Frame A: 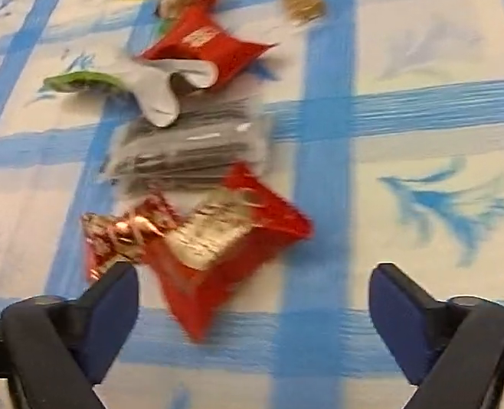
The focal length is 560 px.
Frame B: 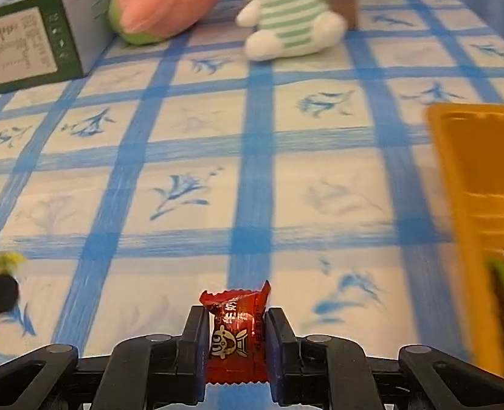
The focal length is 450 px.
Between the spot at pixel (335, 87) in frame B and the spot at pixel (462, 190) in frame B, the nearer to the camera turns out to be the spot at pixel (462, 190) in frame B.
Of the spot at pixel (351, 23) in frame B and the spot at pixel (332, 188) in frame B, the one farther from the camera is the spot at pixel (351, 23) in frame B.
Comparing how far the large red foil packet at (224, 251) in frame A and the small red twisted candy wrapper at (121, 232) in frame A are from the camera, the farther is the small red twisted candy wrapper.
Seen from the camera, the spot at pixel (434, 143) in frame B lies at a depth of 27 cm.
